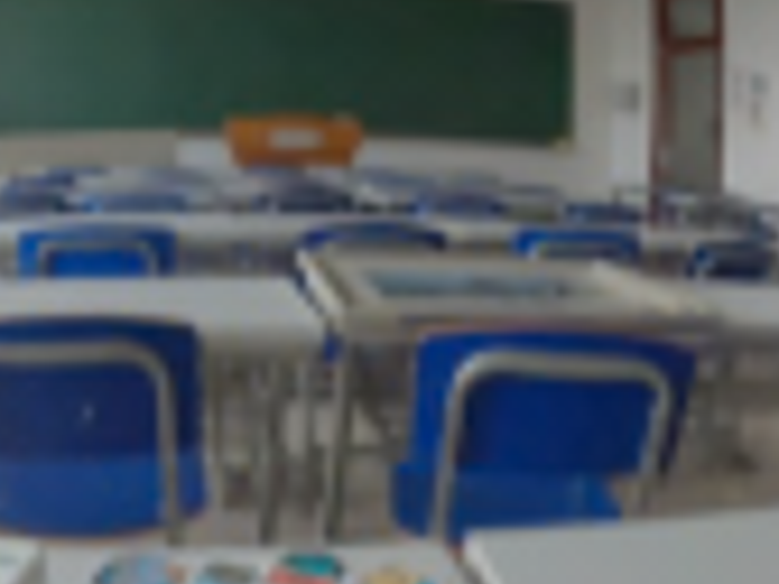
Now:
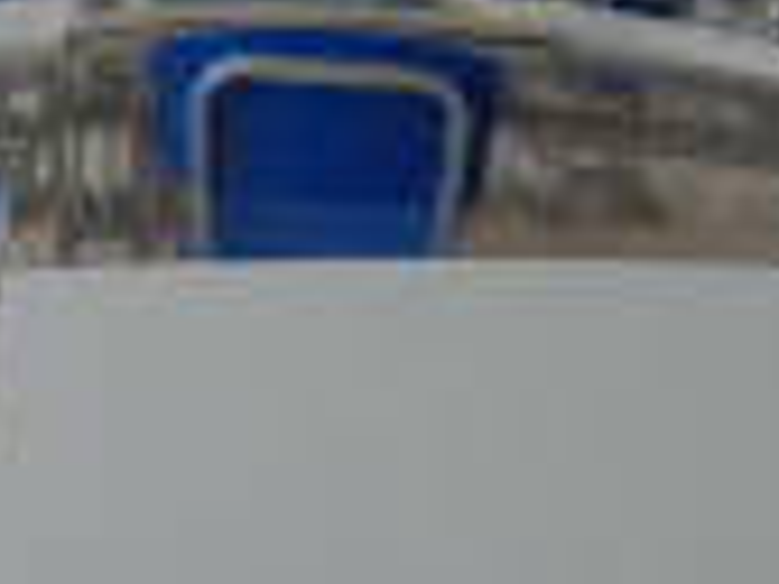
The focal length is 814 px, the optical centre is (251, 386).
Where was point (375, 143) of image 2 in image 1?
[595, 424]
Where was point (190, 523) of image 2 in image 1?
out of view
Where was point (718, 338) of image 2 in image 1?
out of view
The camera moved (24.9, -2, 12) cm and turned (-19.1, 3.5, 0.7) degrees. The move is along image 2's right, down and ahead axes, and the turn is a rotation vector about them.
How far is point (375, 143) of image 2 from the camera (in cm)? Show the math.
Same point in image 1: (595, 424)
Lens distortion: too large to triangulate
Depth by eye ≈ 86.1 cm
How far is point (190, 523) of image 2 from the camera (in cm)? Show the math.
Same point in image 1: out of view, so can't triangulate
Depth by eye ≈ 28.7 cm
